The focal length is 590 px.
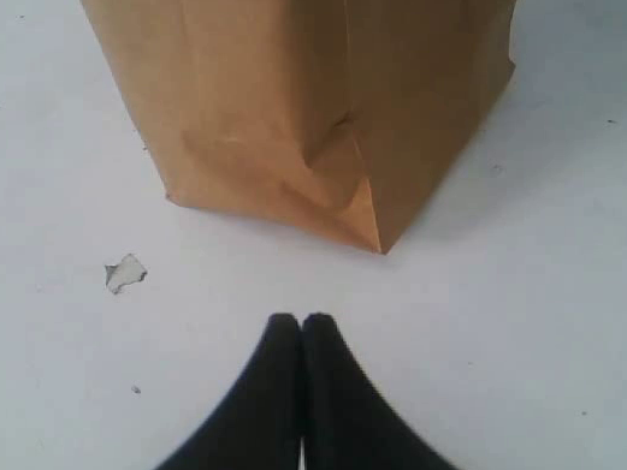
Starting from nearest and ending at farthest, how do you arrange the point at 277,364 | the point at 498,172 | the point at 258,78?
the point at 277,364 → the point at 258,78 → the point at 498,172

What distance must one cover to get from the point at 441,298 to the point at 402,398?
5.1 centimetres

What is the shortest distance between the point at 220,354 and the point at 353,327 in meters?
0.05

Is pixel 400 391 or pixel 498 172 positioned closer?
pixel 400 391

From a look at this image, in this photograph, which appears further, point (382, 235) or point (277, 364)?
point (382, 235)

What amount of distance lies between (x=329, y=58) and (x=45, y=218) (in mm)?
186

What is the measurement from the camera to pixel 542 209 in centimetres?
29.5

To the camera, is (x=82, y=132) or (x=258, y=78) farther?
(x=82, y=132)

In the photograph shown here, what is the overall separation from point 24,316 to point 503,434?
0.20m

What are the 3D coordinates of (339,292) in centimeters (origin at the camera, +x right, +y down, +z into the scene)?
(1.1, 2.5, 25.9)

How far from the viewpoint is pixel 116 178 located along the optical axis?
1.064 ft

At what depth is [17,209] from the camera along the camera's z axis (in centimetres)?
30.8

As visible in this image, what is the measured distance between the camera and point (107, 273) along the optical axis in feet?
0.89

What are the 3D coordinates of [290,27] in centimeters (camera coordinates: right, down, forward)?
(-0.7, -6.6, 18.6)

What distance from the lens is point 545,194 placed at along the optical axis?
30.3cm

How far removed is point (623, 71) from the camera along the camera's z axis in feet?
1.27

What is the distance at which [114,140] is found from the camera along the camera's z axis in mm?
352

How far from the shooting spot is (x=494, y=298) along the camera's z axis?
255mm

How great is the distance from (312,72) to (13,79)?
0.997 ft

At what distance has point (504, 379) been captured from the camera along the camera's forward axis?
0.23 m

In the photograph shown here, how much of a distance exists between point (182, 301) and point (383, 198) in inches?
3.84

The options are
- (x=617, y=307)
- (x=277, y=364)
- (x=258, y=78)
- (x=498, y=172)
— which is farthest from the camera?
(x=498, y=172)

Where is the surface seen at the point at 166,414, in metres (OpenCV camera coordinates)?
(-0.054, 0.065, 0.220)
